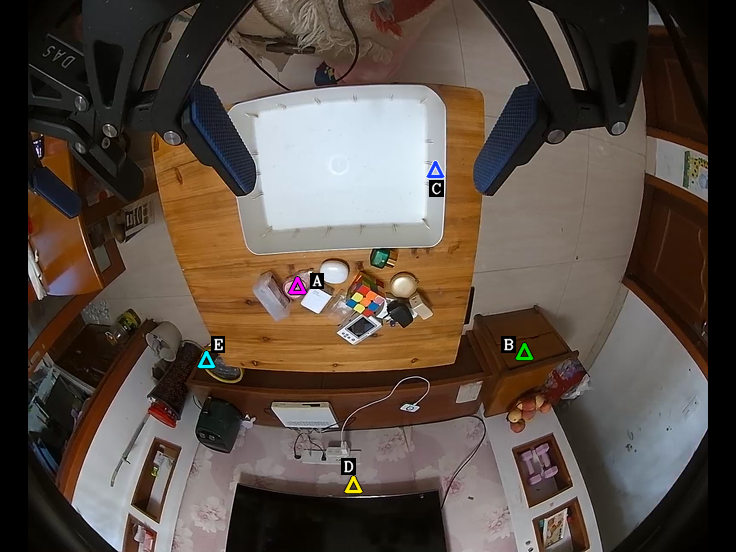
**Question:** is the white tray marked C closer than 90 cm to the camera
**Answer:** Yes.

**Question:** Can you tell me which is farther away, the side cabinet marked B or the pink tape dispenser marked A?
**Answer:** side cabinet

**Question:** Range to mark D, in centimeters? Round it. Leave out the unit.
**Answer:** 100

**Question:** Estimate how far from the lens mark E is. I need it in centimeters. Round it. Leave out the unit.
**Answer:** 116

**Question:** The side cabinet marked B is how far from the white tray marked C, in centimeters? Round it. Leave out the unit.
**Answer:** 112

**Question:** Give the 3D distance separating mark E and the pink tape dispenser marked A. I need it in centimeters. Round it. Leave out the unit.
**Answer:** 109

